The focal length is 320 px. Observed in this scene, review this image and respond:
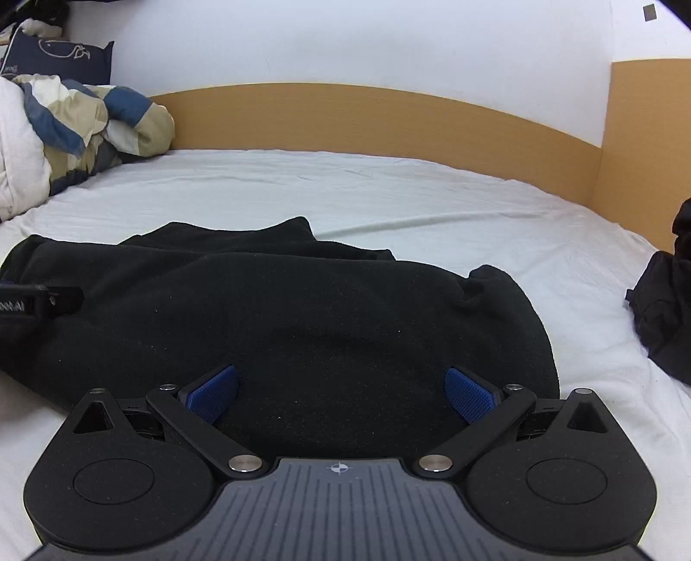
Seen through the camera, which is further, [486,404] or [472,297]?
[472,297]

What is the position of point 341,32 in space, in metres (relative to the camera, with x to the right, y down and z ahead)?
(0.001, -0.772, 0.739)

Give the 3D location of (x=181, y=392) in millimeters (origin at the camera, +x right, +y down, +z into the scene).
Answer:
(-50, 32, 89)

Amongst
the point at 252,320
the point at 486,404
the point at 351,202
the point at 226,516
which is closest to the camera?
the point at 226,516

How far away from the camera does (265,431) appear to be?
0.348 feet

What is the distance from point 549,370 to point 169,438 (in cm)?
15.0

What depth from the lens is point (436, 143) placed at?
84.5 cm

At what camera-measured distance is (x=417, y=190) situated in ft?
1.995

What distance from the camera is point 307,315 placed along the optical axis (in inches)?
5.90

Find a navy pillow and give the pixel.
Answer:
[56, 61]

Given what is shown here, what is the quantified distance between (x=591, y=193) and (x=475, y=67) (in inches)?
22.24

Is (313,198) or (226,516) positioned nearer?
(226,516)

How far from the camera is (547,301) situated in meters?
0.278

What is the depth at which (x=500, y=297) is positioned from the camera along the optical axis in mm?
159

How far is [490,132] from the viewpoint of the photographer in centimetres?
79.9

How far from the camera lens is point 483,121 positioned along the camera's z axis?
0.787 m

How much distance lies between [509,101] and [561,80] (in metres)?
0.222
